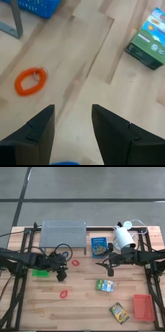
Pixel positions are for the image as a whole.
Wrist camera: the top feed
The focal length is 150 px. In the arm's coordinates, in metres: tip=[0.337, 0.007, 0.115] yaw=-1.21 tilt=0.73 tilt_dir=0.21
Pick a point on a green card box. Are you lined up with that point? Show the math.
Green card box: at (154, 39)
Spot straight below the gripper: (56, 126)
Error right in the image ≈ 0.186 m
Error up in the image ≈ 0.163 m
Image right, in the arm's axes = (cos(yaw), sin(yaw)) = (cos(-1.21), sin(-1.21)) = (0.353, -0.936)
Image up, in the arm's axes = (-sin(yaw), cos(yaw)) = (0.936, 0.353)
Move = error right × image right + error up × image up = 0.186 × (0.353, -0.936) + 0.163 × (0.936, 0.353) = (0.218, -0.117) m
Goal = tip + move = (0.337, 0.007) + (0.218, -0.117) = (0.555, -0.110) m
Length of the move = √(0.218² + (-0.117)²) = 0.247 m
Lined up (within 0.02 m)? 0.247 ≥ 0.02, so no
